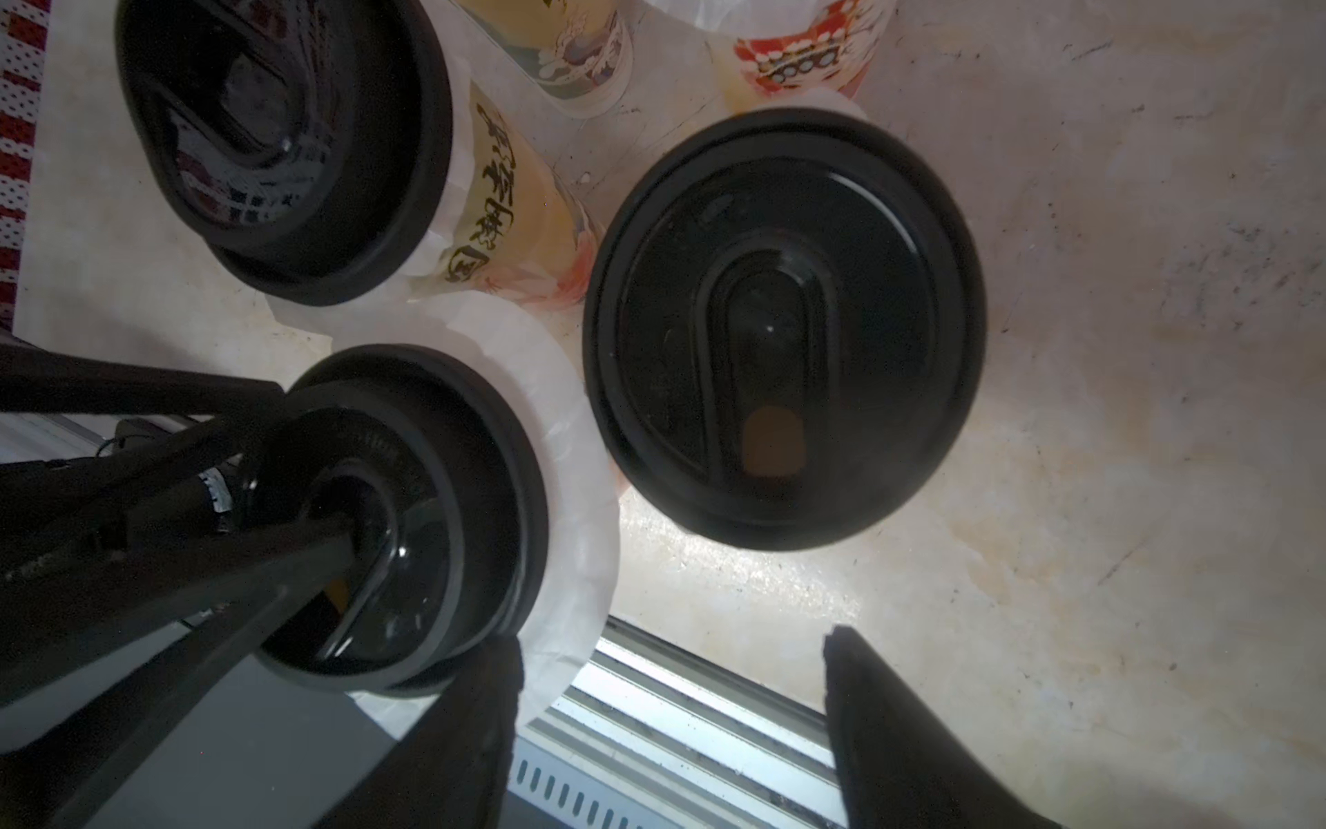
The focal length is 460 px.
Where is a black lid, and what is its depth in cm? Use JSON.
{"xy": [784, 303], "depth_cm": 9.5}
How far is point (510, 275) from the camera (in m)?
0.187
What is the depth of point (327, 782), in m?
0.364
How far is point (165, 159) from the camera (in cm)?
12.2
